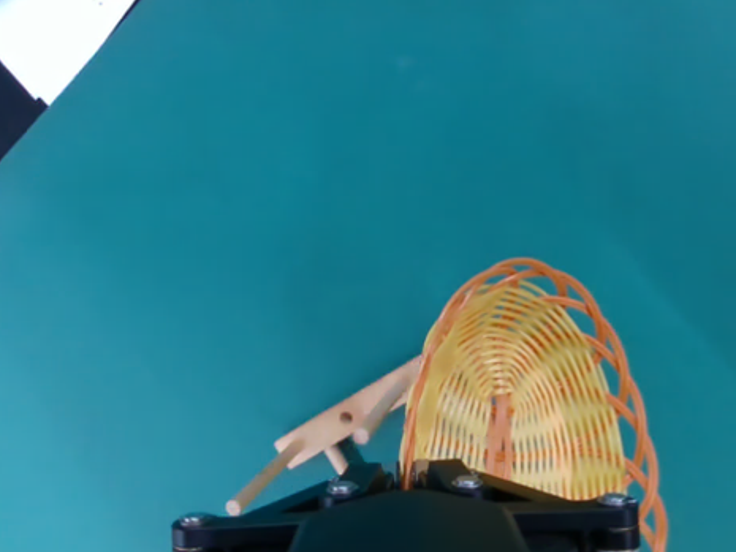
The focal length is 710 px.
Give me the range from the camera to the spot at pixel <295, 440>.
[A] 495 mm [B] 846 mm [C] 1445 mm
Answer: A
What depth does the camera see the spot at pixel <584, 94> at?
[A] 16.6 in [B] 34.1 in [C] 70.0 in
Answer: A
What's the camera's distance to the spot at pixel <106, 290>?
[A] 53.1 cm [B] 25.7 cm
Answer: A
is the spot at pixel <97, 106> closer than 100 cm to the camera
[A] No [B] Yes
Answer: B
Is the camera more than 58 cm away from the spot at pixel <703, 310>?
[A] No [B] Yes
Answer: A
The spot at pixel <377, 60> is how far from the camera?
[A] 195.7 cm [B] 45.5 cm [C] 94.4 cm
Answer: B
